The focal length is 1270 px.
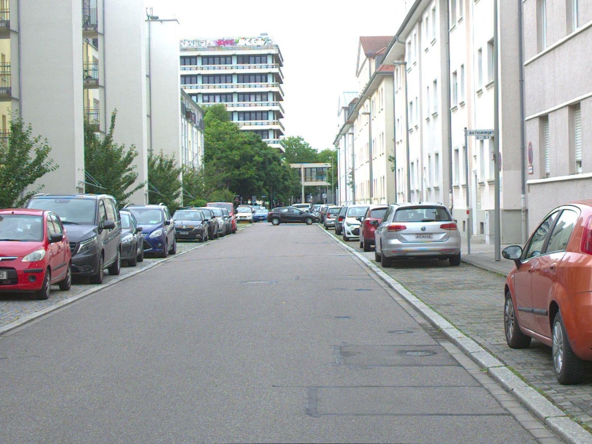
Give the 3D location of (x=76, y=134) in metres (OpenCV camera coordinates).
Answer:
(-9.05, -3.58, 52.36)

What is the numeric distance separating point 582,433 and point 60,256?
1485 cm

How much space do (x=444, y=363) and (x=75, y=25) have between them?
42.6m

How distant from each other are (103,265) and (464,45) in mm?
27492

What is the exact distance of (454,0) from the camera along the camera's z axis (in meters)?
51.1

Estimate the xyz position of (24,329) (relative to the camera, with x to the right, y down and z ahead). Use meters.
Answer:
(-3.63, 1.43, 17.01)

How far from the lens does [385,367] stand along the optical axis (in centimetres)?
1187

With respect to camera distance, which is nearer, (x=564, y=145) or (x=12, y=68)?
(x=564, y=145)

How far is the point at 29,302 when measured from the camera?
2108cm

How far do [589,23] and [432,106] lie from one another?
107 feet

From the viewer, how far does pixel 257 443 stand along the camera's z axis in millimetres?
8225

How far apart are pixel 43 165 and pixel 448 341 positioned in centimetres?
3227

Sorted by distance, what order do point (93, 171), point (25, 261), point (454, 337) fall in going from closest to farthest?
point (454, 337) < point (25, 261) < point (93, 171)

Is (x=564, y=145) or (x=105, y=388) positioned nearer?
(x=105, y=388)

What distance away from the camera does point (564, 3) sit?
2883 centimetres

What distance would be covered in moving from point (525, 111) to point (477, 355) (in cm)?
2668

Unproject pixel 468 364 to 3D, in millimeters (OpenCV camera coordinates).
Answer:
(1647, 1351, 12111)

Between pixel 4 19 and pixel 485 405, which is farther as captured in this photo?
pixel 4 19

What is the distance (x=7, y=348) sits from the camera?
14.7 meters

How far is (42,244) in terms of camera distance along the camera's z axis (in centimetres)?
2170

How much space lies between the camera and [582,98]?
27.2 metres

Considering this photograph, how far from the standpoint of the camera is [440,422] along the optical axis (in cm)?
897

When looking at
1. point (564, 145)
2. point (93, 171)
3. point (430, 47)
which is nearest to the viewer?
point (564, 145)
